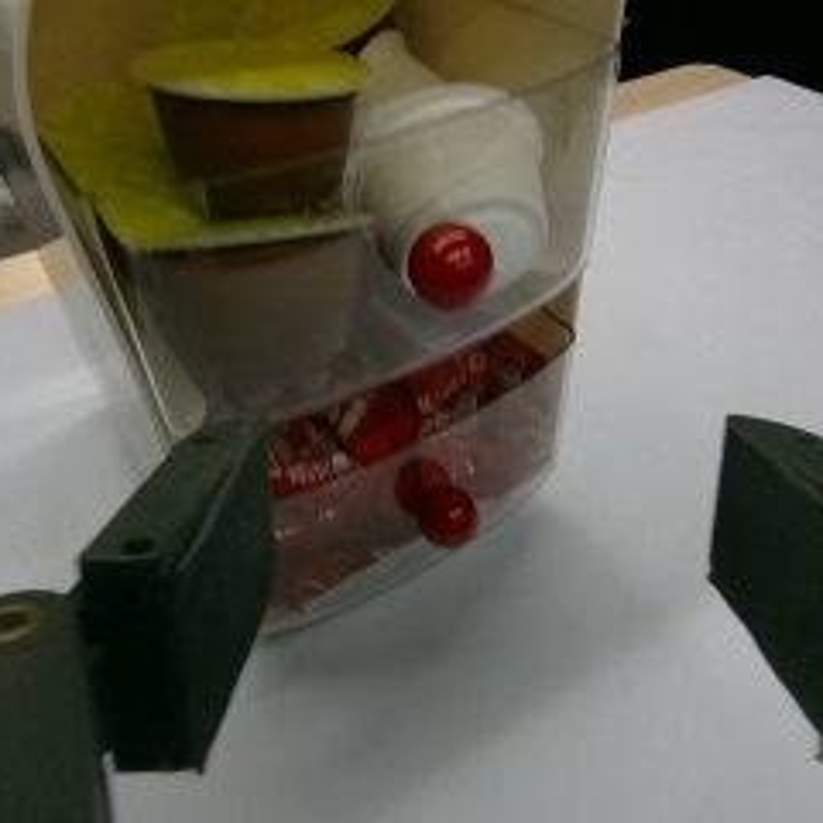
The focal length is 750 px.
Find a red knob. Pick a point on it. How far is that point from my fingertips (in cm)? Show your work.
Where the fingertips would meet: pixel (503, 454), depth ~ 11.2 cm
Red knob: pixel (454, 258), depth ~ 14.5 cm
Forward = object depth - fingertip depth = 14.5 - 11.2 = 3.3 cm
Right of the fingertips ~ -0.6 cm
Down from the fingertips ~ -3.6 cm
Distance = sqrt(forward**2 + right**2 + down**2) = sqrt(3.3**2 + (-0.6)**2 + (-3.6)**2) = 4.9 cm
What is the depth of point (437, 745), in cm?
21.6
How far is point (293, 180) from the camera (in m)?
0.145
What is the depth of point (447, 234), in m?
0.145
